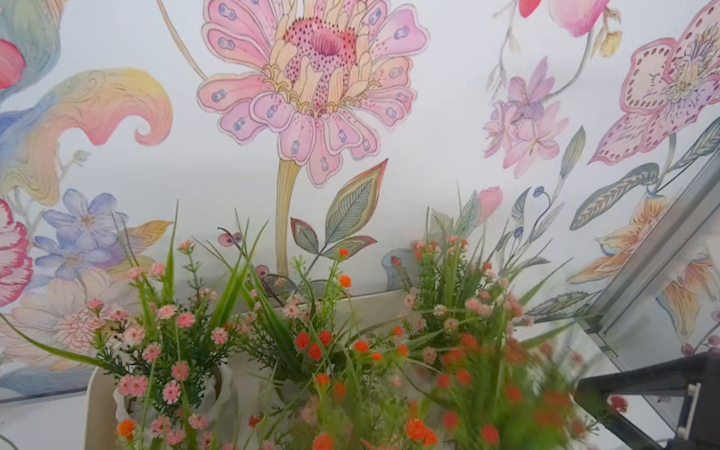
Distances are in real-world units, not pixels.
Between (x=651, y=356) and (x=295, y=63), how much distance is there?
0.593 meters

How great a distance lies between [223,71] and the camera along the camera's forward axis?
0.243m

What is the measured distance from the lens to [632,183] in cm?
45.7

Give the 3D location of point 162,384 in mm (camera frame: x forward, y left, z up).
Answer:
(198, 108, -82)

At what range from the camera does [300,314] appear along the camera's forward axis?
0.860 ft

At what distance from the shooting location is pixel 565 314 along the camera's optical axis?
0.586m

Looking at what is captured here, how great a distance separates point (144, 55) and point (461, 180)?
261 mm

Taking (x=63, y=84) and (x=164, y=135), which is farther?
(x=164, y=135)

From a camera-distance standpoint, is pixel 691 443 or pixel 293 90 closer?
pixel 691 443

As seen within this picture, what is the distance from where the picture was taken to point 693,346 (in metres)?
0.512

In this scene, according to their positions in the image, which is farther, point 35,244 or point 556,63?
point 556,63

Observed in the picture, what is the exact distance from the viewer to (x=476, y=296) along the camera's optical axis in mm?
315

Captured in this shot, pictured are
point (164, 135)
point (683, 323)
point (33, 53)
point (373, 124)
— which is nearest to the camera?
point (33, 53)

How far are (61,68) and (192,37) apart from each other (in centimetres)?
7.3

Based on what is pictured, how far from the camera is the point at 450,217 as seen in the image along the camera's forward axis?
384mm

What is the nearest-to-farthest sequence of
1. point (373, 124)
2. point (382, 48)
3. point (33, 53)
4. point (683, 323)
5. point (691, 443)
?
point (691, 443), point (33, 53), point (382, 48), point (373, 124), point (683, 323)

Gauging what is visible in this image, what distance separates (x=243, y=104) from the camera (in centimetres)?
25.9

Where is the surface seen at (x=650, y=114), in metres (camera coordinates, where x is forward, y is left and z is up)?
(0.401, -0.271, 0.095)

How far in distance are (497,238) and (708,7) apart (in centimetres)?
23.4

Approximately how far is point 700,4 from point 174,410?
473 mm

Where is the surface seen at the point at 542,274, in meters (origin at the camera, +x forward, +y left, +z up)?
(0.501, -0.225, -0.060)

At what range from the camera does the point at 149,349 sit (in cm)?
20.5

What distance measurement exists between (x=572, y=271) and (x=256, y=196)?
42.3 centimetres
